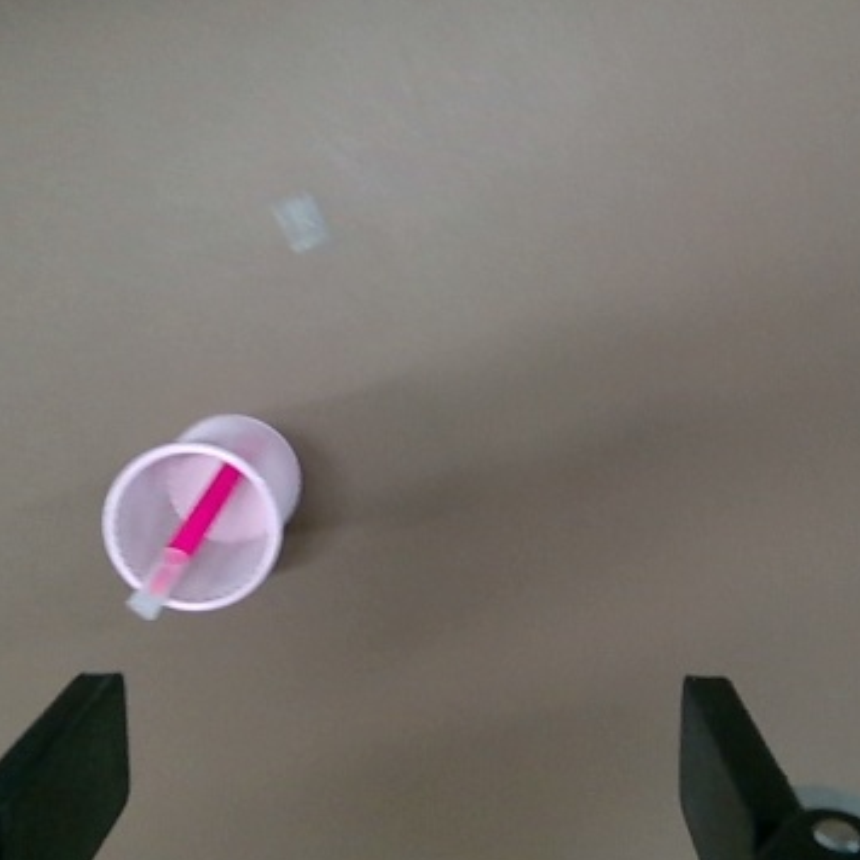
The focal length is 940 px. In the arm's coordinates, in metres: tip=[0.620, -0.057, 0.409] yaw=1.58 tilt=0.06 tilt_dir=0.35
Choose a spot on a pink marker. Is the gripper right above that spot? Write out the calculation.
Pink marker: at (151, 599)
Where the gripper would land: (437, 347)
Error right in the image ≈ -0.149 m
Error up in the image ≈ -0.113 m
Image right, in the arm's axes = (cos(yaw), sin(yaw)) = (cos(1.58), sin(1.58)) = (-0.009, 1.000)
Image up, in the arm's axes = (-sin(yaw), cos(yaw)) = (-1.000, -0.009)
Move = error right * image right + error up * image up = -0.149 * (-0.009, 1.000) + (-0.113) * (-1.000, -0.009) = (0.114, -0.148) m
Goal = tip + move = (0.620, -0.057) + (0.114, -0.148) = (0.734, -0.205) m
Length of the move = sqrt(0.114^2 + (-0.148)^2) = 0.187 m
Lined up (within 0.02 m)? 0.187 >= 0.02, so no
